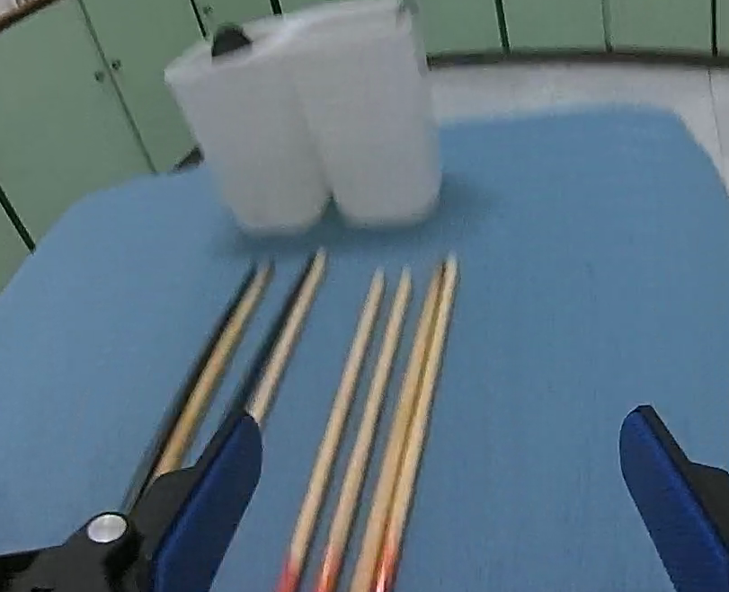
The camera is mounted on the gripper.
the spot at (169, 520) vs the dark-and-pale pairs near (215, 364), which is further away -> The dark-and-pale pairs near (215, 364)
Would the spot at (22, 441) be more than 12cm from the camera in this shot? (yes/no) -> Yes
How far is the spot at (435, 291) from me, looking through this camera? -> About 27.3cm
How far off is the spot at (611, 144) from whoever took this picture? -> About 33.5cm
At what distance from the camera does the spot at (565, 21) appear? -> About 158.6cm
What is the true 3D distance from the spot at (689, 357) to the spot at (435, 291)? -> About 12.6cm
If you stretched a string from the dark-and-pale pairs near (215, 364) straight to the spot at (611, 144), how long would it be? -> About 28.4cm
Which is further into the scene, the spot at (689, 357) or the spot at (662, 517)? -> The spot at (689, 357)
